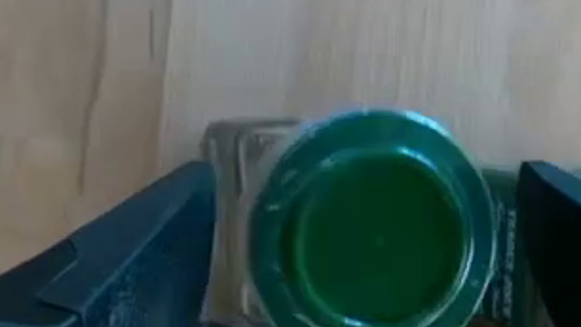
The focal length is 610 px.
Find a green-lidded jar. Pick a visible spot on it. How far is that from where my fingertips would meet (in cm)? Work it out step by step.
Where the fingertips would meet: pixel (370, 183), depth ≈ 10.9 cm
Green-lidded jar: pixel (373, 217), depth ≈ 10.3 cm
Forward = object depth - fingertip depth = 10.3 - 10.9 = -0.6 cm
Right of the fingertips ≈ 0.0 cm
Down from the fingertips ≈ 0.5 cm
Total distance = √(forward² + right² + down²) = √((-0.6)² + 0.0² + 0.5²) = 0.8 cm
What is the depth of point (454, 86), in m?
0.225
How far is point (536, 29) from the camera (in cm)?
23.5
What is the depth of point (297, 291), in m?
0.099
